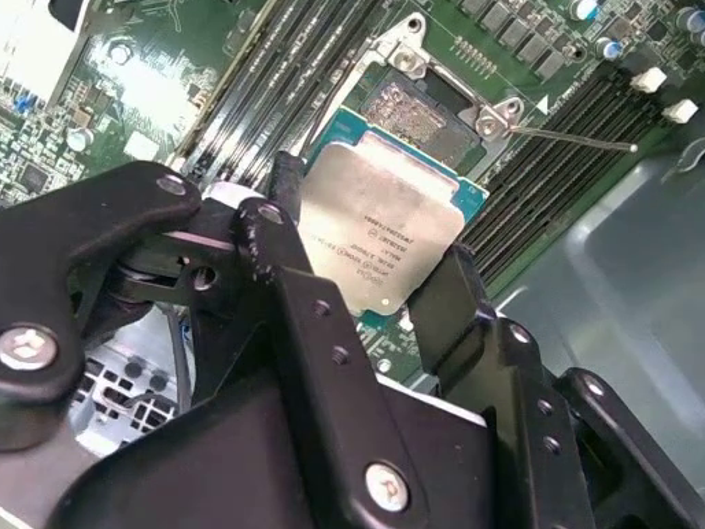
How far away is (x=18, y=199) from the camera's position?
0.260m

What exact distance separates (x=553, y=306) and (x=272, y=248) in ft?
0.608

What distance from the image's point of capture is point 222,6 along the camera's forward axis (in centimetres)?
21.7

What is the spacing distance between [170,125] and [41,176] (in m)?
0.072

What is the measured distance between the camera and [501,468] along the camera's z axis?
0.274 ft

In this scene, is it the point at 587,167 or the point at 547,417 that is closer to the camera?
the point at 547,417

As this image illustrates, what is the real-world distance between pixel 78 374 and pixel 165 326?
26.8 cm

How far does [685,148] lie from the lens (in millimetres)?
237

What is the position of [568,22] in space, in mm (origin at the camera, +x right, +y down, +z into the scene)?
(88, -99, 221)

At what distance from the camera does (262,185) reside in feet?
0.839

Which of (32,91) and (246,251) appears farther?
(32,91)

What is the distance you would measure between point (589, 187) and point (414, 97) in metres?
0.093

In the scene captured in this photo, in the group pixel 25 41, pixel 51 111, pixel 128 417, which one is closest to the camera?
pixel 25 41

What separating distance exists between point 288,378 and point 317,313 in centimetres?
1.4

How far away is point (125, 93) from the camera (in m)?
0.235

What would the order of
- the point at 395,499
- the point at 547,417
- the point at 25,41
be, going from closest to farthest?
the point at 395,499 < the point at 547,417 < the point at 25,41

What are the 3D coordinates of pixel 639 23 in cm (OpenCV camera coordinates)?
(11.7, -9.8, 22.1)

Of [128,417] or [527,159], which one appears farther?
[128,417]

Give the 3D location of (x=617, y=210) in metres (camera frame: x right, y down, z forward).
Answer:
(0.122, -0.025, 0.254)

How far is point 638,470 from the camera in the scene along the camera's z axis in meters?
0.098

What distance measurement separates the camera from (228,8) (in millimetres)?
218

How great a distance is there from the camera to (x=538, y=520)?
0.070 metres

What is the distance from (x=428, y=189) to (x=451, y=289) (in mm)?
26
